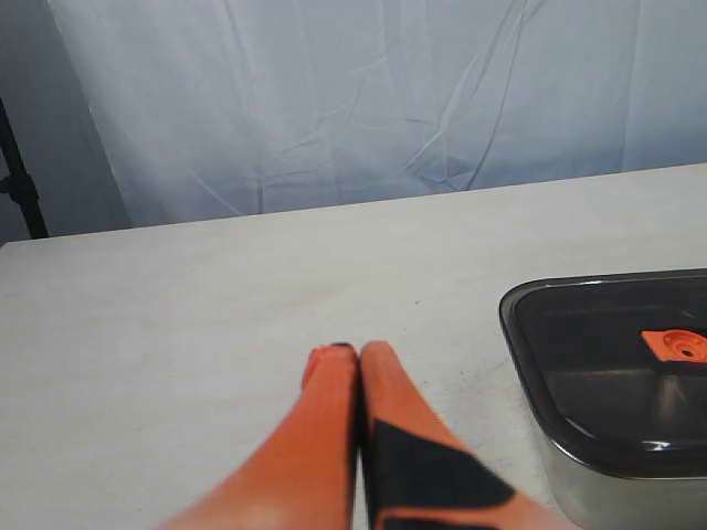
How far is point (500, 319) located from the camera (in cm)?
35.2

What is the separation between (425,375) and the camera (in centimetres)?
40.0

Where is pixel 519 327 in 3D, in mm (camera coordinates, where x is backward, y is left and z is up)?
(-339, -104, -54)

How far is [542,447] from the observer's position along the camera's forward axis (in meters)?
0.306

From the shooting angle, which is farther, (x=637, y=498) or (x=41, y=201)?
(x=41, y=201)

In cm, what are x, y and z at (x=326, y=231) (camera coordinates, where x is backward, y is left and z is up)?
(-62.9, 2.9, 1.1)

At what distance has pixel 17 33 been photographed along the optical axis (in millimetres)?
632

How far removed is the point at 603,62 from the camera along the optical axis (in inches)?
25.69

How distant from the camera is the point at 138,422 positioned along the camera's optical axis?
39.2 centimetres

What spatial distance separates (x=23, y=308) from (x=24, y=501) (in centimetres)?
26.0

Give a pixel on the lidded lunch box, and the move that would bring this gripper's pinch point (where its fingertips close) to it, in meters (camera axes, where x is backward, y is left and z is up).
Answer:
(620,496), offset (-0.139, -0.125, -0.088)

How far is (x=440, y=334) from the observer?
440 millimetres

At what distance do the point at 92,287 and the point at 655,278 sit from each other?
51.6cm

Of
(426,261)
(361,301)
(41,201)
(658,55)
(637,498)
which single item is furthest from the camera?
(41,201)

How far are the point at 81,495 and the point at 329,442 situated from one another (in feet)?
1.105

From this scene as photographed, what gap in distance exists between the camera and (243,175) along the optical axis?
0.721m

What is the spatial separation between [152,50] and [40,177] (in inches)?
9.43

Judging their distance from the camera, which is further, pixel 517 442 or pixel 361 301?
pixel 361 301
